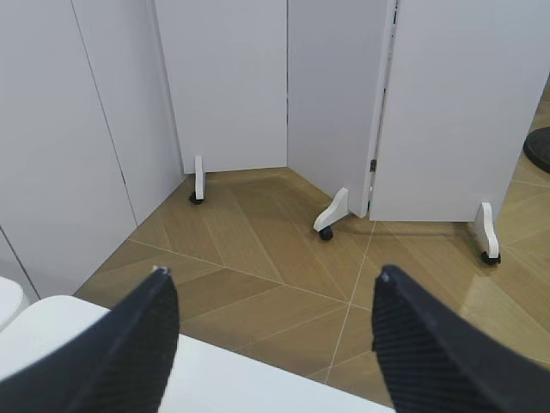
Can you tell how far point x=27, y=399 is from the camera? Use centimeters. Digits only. 6.2
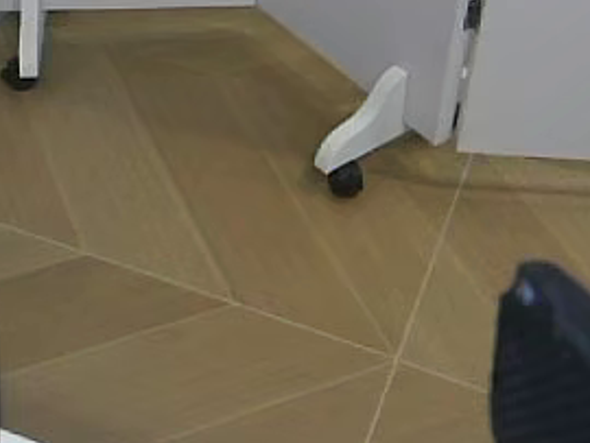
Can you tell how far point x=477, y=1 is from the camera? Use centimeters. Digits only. 125.9
